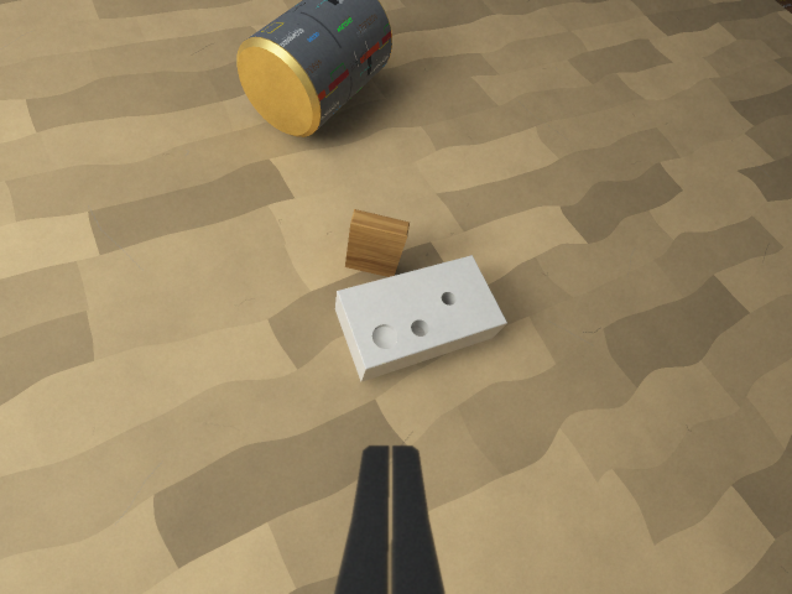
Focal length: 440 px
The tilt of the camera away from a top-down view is 28°.
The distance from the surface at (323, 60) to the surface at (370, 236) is 5 in.
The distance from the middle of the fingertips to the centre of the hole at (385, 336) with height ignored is 3 in.
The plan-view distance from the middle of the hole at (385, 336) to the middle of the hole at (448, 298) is 2 in.
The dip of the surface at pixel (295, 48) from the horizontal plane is 17°.
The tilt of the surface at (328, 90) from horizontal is 72°.
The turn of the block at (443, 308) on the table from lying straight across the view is 21°.
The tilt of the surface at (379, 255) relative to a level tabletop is 90°.
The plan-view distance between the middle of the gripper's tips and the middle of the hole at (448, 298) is 5 in.
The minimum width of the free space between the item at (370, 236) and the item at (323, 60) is 4 in.
